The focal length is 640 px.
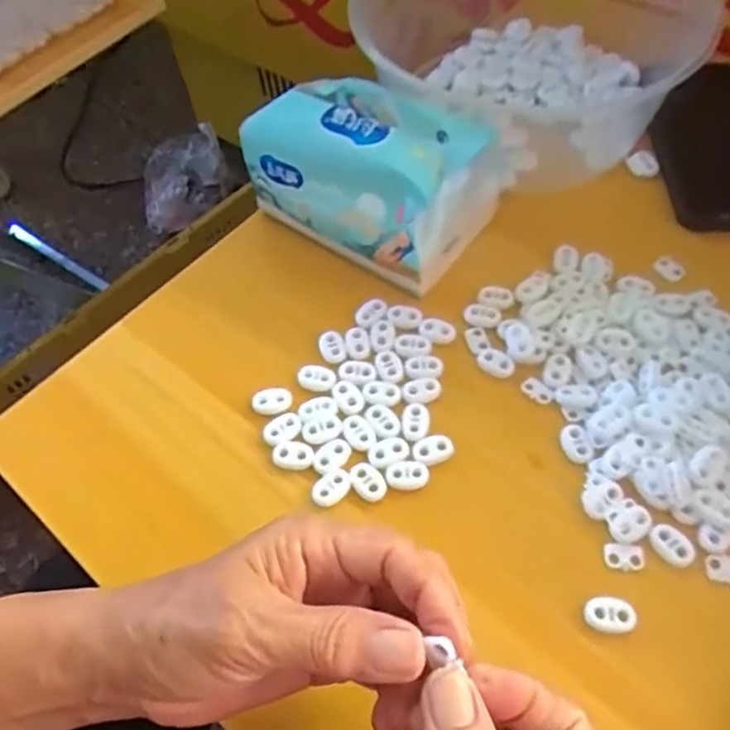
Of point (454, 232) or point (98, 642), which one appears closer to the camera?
point (98, 642)

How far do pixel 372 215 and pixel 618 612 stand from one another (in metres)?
0.250

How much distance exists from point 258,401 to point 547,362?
169mm

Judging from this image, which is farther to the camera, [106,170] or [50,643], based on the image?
[106,170]

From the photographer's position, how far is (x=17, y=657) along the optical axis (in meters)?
0.253

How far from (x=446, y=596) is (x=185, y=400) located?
223mm

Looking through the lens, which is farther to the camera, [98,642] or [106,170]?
[106,170]

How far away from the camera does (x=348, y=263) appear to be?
0.423 meters

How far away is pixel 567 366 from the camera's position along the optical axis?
0.373m

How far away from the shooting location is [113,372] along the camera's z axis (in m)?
0.398

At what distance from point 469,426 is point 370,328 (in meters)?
0.086

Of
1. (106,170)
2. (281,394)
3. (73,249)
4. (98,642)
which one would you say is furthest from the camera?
(106,170)

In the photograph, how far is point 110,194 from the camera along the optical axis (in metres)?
1.281

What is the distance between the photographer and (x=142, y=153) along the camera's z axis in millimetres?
1271

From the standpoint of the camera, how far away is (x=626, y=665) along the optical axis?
294 mm

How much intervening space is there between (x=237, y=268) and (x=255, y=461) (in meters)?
0.137

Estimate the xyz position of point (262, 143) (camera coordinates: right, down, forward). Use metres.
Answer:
(-0.064, -0.139, 0.404)

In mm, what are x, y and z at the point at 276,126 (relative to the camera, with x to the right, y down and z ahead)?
(-55, -148, 399)

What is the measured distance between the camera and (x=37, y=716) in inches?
10.05

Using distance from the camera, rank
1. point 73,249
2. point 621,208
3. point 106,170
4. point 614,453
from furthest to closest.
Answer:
point 106,170, point 73,249, point 621,208, point 614,453

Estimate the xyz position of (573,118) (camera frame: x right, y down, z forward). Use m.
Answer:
(0.155, -0.183, 0.478)

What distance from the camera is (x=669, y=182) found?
0.454 meters

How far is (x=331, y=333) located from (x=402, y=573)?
7.63 inches
